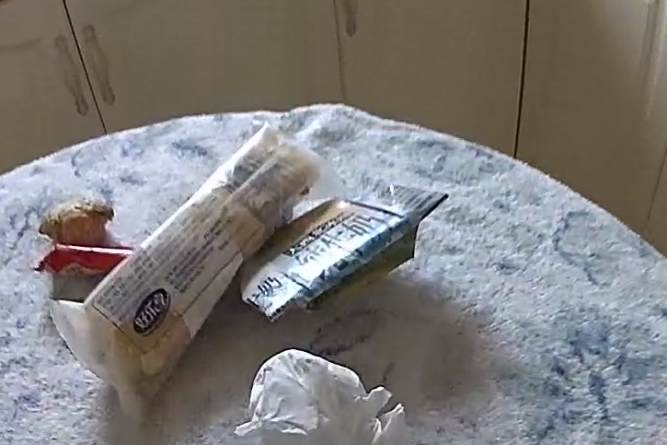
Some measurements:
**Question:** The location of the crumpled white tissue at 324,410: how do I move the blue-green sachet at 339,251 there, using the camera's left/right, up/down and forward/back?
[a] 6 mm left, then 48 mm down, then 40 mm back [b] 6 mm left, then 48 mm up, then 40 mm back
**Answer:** a

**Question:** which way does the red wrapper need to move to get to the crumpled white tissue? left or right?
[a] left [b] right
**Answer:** b

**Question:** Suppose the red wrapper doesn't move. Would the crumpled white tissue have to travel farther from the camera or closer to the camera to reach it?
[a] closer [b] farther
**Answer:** b

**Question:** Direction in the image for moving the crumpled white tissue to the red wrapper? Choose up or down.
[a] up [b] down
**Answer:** a

